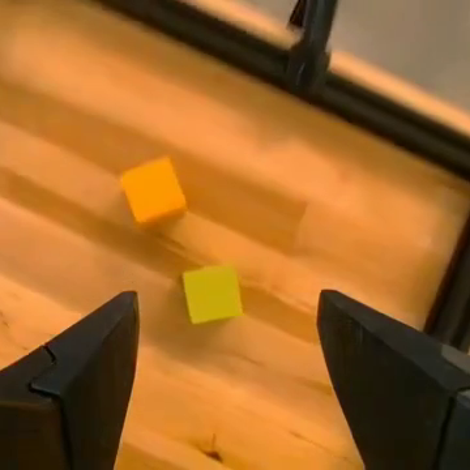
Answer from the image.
<question>what's the forward distance to the yellow-green block at (213, 294) from the fingertips along the gripper's pointing direction</question>
<answer>4.6 inches.</answer>
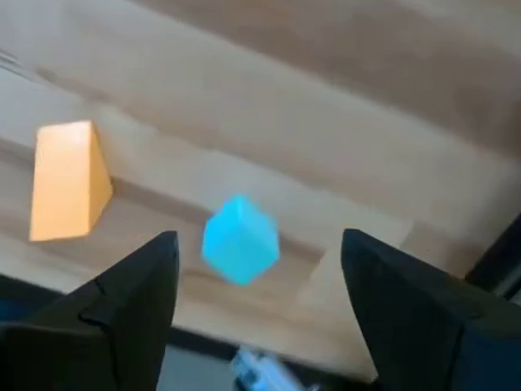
<question>what's the forward distance to the small teal cube at (240, 241) from the fingertips along the gripper's pointing direction</question>
<answer>2.7 inches.</answer>
